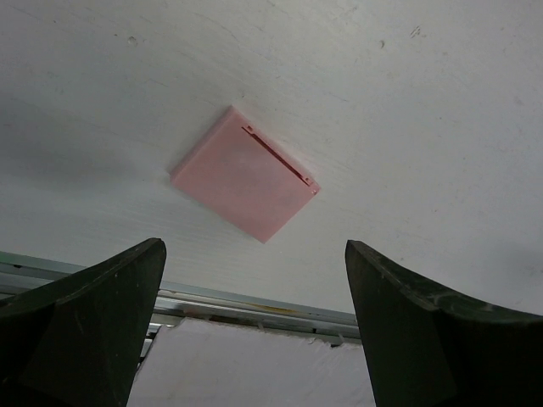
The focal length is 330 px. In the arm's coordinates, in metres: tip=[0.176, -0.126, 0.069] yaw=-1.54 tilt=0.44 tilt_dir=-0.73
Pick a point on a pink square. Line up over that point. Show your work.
Pink square: pixel (240, 174)
Where the gripper would land: (230, 192)
Offset right in the image ≈ 0.007 m
Offset up in the image ≈ 0.011 m
Image right, in the arm's axes = (cos(yaw), sin(yaw)) = (cos(-1.54), sin(-1.54)) = (0.031, -1.000)
Image up, in the arm's axes = (-sin(yaw), cos(yaw)) = (1.000, 0.031)
Move = offset right * image right + offset up * image up = 0.007 * (0.031, -1.000) + 0.011 * (1.000, 0.031) = (0.011, -0.007) m
New position = tip + move = (0.176, -0.126) + (0.011, -0.007) = (0.187, -0.133) m
Length of the move = sqrt(0.011^2 + (-0.007)^2) = 0.013 m
Already lined up (within 0.02 m)? 0.013 < 0.02, so yes
